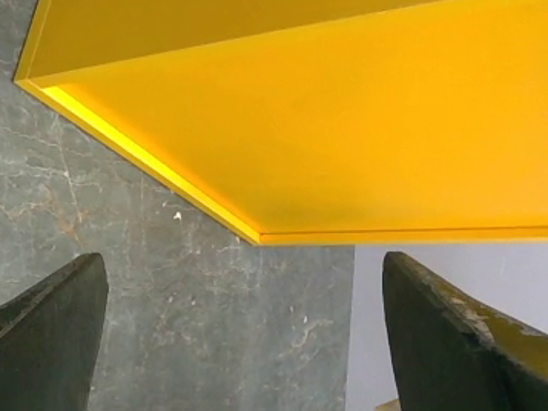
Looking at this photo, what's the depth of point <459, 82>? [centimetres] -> Around 32.4 cm.
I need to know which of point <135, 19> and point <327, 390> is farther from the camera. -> Looks like point <327, 390>.
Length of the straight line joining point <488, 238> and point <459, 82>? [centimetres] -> That's roughly 25.9 cm.
